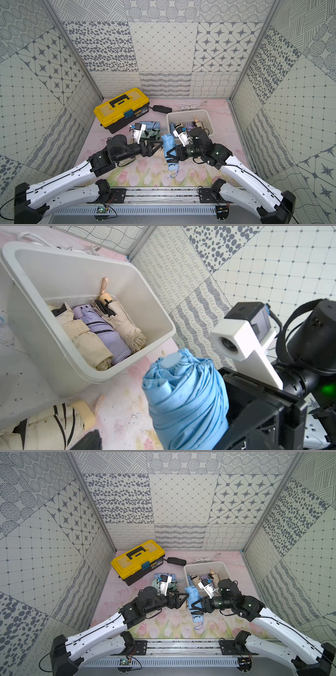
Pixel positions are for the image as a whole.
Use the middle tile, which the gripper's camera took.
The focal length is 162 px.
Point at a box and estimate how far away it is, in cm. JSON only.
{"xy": [66, 275], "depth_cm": 30.5}
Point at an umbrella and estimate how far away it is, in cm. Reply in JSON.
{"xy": [186, 408], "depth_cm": 11.4}
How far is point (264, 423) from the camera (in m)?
0.14
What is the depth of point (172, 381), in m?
0.12
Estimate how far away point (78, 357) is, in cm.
20.6
